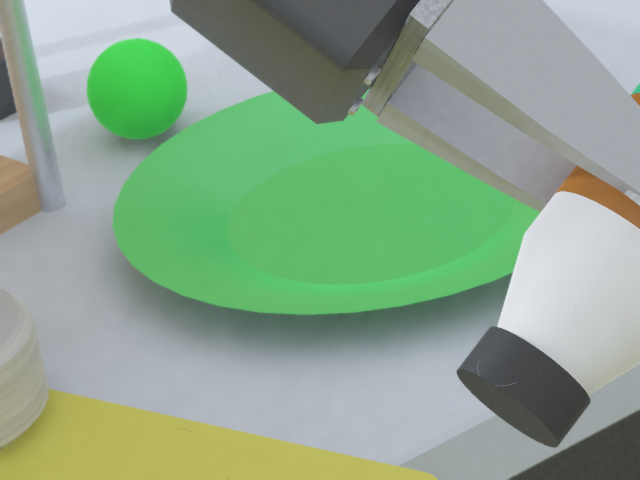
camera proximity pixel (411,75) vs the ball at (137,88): pixel (411,75)
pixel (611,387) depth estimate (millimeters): 930
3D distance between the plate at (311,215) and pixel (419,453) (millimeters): 162
